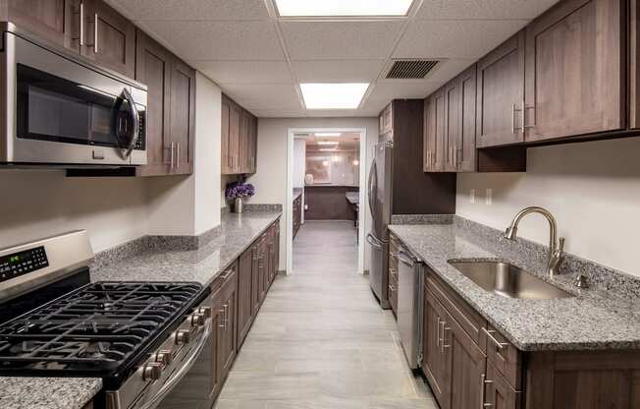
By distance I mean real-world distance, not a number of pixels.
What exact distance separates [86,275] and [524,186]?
2.68 meters

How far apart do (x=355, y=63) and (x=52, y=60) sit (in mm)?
1943

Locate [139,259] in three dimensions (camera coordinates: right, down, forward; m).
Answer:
(-1.15, 0.35, 2.66)

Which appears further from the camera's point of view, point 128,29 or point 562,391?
point 128,29

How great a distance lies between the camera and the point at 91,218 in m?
2.30

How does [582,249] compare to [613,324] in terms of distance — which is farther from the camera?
[582,249]

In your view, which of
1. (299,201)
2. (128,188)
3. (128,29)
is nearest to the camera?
(128,29)

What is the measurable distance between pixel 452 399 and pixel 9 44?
7.72ft

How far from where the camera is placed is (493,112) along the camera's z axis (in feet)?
8.34

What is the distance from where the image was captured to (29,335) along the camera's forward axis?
139 centimetres

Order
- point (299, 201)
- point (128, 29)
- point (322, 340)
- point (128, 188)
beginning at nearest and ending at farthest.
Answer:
point (128, 29)
point (128, 188)
point (322, 340)
point (299, 201)

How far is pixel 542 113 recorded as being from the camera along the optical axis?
1956 millimetres

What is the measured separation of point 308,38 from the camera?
2332 mm

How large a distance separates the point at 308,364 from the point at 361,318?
1.11 metres

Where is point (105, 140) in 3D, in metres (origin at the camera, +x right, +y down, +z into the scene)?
(-0.83, -0.25, 1.60)

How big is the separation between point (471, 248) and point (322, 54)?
173cm

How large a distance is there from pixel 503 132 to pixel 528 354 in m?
1.39

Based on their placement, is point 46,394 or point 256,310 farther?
point 256,310

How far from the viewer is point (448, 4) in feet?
6.15

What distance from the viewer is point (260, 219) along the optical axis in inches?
189

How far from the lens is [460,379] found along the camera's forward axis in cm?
202

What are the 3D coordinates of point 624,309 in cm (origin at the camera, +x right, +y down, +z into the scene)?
(121, 42, 165)
